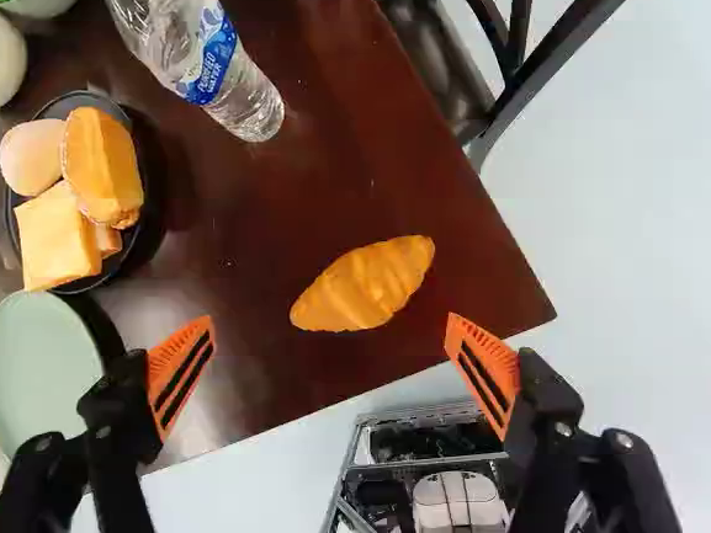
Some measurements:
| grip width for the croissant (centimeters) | 7 |
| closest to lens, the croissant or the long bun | croissant |
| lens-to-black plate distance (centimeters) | 37 |
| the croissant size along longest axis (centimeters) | 12 |
